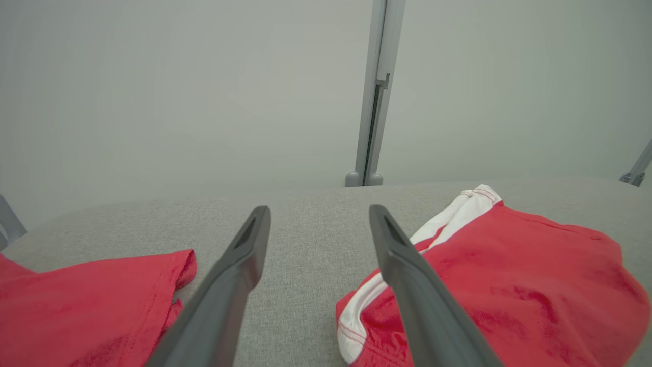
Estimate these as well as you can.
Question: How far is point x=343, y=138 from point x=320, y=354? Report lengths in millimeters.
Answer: About 567 mm apart.

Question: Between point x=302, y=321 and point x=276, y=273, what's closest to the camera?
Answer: Point x=302, y=321.

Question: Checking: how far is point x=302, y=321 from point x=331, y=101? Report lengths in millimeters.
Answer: Just about 539 mm.

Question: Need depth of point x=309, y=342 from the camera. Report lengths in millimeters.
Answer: 177 mm from the camera.

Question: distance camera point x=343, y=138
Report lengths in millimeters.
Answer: About 671 mm from the camera.

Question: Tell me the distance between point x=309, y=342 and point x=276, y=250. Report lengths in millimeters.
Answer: Just about 104 mm.

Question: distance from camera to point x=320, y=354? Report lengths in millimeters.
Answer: 171 mm.

